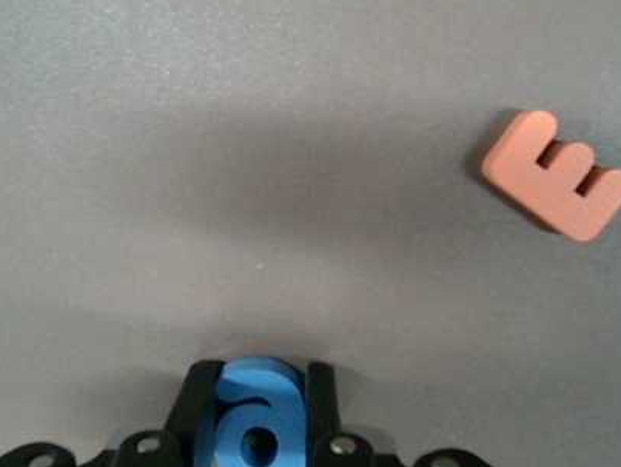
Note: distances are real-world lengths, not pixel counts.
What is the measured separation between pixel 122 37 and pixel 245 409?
0.097 metres

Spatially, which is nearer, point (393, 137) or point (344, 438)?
point (344, 438)

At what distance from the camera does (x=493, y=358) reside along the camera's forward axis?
160 millimetres

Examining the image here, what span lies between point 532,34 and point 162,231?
0.105 meters

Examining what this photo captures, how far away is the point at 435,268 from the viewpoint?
15.6 cm

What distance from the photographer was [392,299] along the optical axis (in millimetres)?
157

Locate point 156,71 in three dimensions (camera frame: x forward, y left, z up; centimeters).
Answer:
(14.5, 3.8, 4.0)

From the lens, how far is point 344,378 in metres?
0.161

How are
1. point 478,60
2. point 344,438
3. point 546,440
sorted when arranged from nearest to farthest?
point 344,438, point 478,60, point 546,440

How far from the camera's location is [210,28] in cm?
14.3

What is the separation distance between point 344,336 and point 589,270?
0.215 feet

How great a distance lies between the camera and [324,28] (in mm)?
143

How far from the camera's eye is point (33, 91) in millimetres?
146

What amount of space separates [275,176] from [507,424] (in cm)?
9.1

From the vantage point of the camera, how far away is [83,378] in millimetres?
161

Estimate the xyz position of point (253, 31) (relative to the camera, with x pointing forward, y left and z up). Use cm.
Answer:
(14.3, 1.4, 5.0)

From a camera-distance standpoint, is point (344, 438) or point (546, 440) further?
point (546, 440)

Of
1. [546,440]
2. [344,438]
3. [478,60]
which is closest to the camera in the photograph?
[344,438]

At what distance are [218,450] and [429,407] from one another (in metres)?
0.056

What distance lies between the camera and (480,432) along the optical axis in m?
0.165

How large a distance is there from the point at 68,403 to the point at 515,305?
12.2cm

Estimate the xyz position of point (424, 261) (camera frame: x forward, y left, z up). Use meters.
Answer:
(0.155, -0.029, -0.007)
